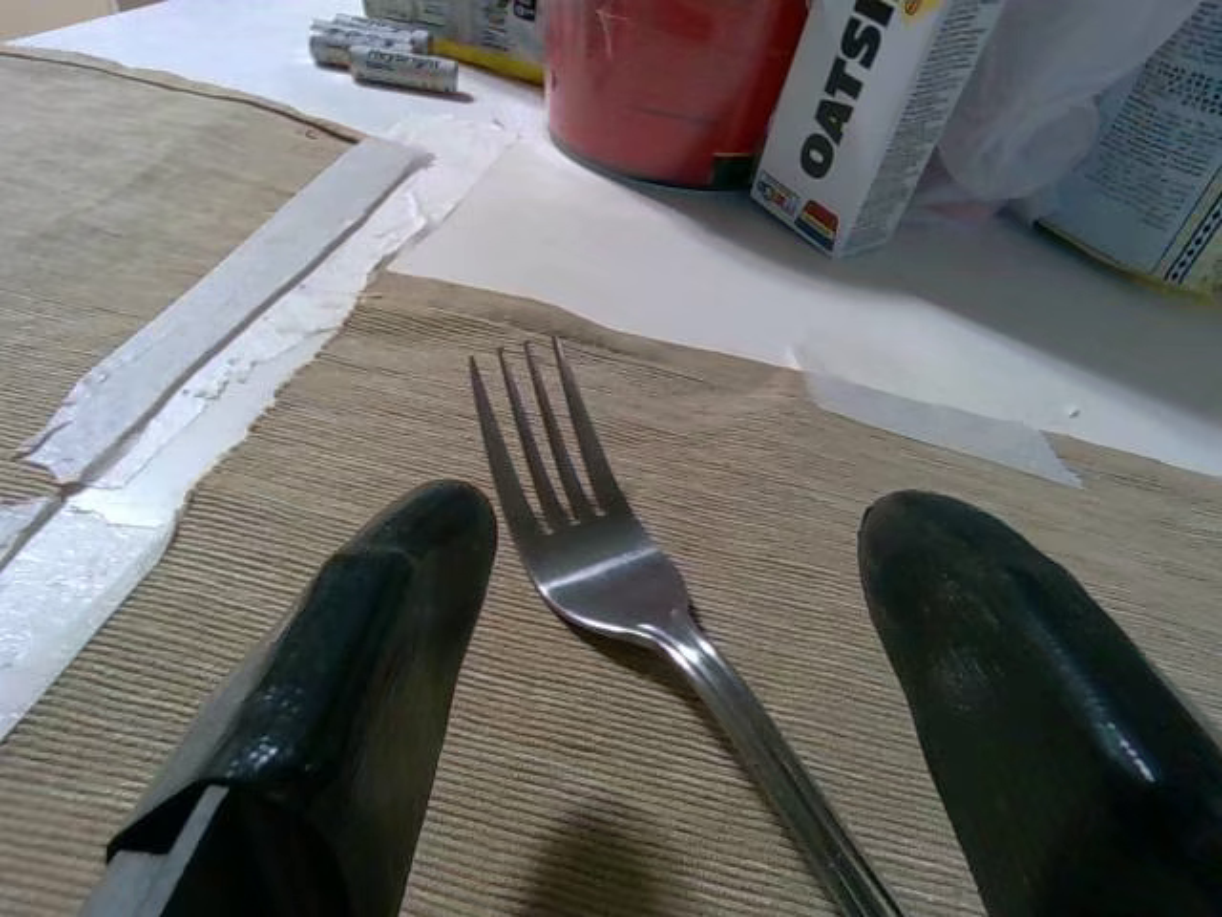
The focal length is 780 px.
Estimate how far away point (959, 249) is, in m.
0.287
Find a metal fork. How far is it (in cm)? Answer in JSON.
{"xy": [592, 558], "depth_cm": 14.6}
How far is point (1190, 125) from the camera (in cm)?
25.4
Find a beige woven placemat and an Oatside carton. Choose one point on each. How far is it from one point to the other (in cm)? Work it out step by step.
Beige woven placemat: at (592, 797), depth ≈ 11.3 cm
Oatside carton: at (881, 71), depth ≈ 23.1 cm
Difference in the image plane ≈ 18.6 cm
Depth difference = 23.1 - 11.3 = 11.8 cm
Straight-line distance = sqrt(difference in the image plane^2 + depth difference^2) = sqrt(18.6^2 + 11.8^2) = 22.0 cm
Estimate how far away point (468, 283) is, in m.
0.216
